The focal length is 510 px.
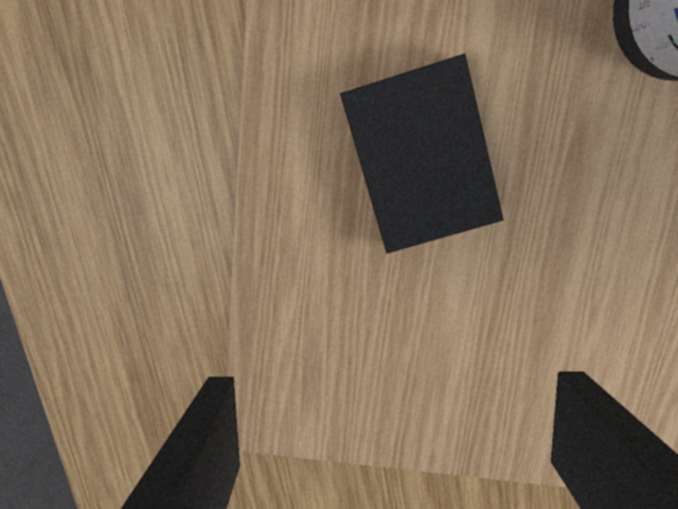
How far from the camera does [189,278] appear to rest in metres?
0.277

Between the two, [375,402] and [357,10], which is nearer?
[357,10]

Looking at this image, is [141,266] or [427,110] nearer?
[427,110]

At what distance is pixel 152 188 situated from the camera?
0.870 ft

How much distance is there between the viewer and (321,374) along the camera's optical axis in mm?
286

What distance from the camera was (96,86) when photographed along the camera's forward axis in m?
0.254

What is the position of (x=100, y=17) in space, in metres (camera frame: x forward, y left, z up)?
(0.246, 0.114, 0.113)

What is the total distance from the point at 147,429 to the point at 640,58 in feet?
1.052

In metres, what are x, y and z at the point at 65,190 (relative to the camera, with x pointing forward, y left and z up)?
(0.267, 0.143, 0.033)

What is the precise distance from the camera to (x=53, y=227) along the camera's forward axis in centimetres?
27.2

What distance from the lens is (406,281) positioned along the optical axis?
27.1 centimetres

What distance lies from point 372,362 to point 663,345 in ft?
0.513

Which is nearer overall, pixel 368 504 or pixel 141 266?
pixel 141 266

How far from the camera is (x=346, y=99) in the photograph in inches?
8.99

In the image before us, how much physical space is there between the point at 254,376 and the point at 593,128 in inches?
8.58

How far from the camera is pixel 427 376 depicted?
0.284 metres

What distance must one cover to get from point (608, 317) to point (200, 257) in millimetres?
219
